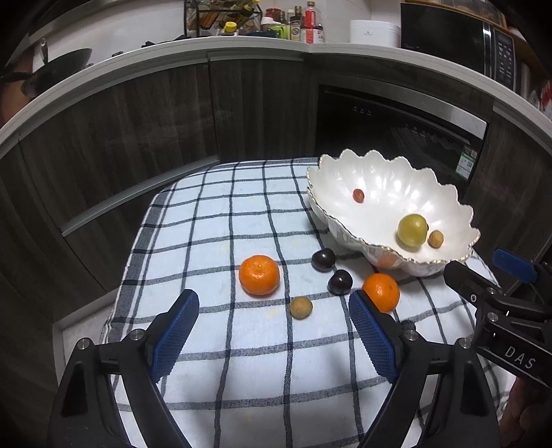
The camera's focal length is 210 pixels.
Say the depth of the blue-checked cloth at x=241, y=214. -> Roughly 33.2 centimetres from the viewpoint.
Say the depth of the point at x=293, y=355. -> Roughly 17.6 centimetres from the viewpoint.
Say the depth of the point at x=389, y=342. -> Roughly 6.6 centimetres from the viewpoint.
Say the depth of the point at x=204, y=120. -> Roughly 53.9 centimetres from the viewpoint.
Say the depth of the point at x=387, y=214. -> Roughly 32.3 centimetres from the viewpoint.
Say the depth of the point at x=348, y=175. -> Roughly 36.5 centimetres from the viewpoint.
